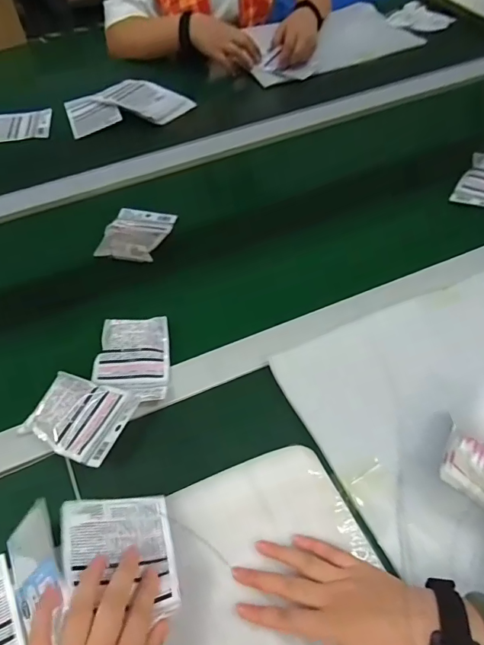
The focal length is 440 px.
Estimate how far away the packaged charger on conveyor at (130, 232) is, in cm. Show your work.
Edge pixels: (94, 254), (177, 216)
Real size: about 14.5 cm
Size in the image = sqrt((177 - 94)^2 + (254 - 216)^2) = 91 px
Depth = focal length * real size / size in the image = 440 * 14.5 / 91 = 70.1 cm
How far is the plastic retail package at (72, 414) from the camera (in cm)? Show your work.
Edge pixels: (44, 394), (118, 437)
Real size: about 9.8 cm
Size in the image = sqrt((118 - 44)^2 + (437 - 394)^2) = 86 px
Depth = focal length * real size / size in the image = 440 * 9.8 / 86 = 50.1 cm
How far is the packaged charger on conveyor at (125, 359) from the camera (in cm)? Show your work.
Edge pixels: (144, 319), (144, 403)
Real size: about 10.6 cm
Size in the image = 403 - 319 = 84 px
Depth = focal length * real size / size in the image = 440 * 10.6 / 84 = 55.5 cm
